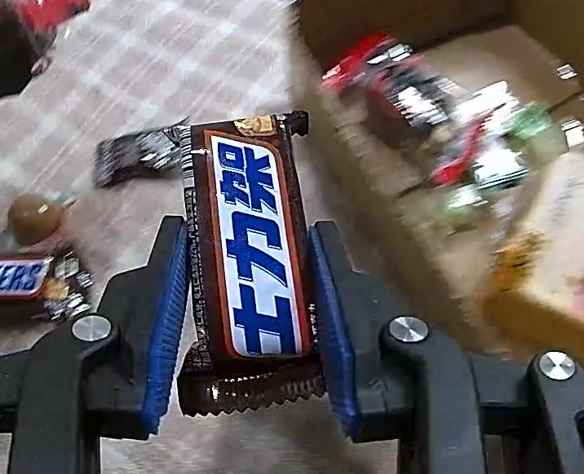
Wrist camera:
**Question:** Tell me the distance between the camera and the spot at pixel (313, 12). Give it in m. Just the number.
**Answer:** 0.219

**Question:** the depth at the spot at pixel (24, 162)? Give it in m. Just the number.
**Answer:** 0.247

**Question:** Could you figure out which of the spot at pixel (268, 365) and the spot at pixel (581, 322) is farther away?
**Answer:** spot at pixel (581, 322)

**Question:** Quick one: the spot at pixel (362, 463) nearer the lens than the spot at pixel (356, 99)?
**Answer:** Yes.

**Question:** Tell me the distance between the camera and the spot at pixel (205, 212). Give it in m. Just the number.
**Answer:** 0.111

